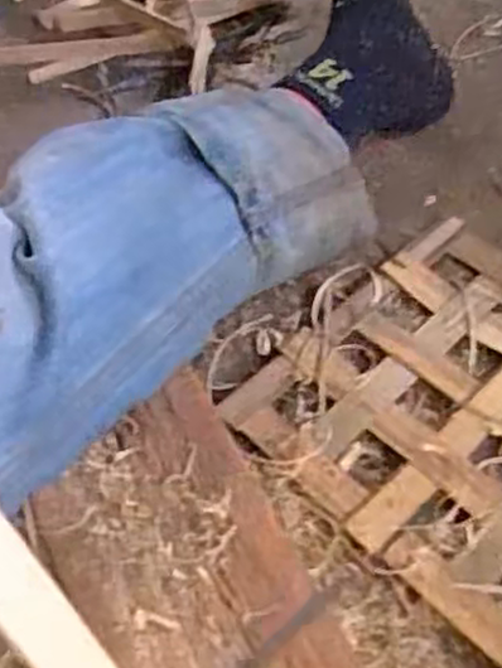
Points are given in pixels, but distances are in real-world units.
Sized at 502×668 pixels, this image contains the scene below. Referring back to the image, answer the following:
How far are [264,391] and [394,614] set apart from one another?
149mm

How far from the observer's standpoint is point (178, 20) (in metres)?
0.76

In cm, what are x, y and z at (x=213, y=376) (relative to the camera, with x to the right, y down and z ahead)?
(-2.4, 2.6, 58.6)

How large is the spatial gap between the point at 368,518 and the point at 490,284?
18.8cm

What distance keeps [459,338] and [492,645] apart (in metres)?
0.19

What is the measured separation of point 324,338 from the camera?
0.59 meters

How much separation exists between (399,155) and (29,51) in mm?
351

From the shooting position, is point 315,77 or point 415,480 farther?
point 315,77

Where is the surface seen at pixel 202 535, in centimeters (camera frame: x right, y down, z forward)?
(-2.5, 10.1, 47.9)

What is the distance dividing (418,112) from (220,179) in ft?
0.71

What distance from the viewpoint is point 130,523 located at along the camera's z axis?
48.6cm

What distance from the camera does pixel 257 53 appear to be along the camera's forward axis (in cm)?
79.0

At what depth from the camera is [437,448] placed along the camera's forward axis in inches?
21.35

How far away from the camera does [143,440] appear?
513 mm

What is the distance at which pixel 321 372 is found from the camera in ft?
1.90

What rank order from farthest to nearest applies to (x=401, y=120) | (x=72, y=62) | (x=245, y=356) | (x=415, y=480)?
(x=72, y=62) → (x=401, y=120) → (x=245, y=356) → (x=415, y=480)

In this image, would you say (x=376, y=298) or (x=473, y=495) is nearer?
(x=473, y=495)

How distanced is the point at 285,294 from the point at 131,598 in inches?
9.27

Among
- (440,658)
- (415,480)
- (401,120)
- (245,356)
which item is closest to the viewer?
(440,658)

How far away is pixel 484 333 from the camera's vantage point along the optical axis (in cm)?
58.9

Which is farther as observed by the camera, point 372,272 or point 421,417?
point 372,272

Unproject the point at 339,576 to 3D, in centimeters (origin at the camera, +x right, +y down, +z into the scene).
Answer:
(4.7, 12.8, 51.2)

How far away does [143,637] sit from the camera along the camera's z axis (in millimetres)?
453
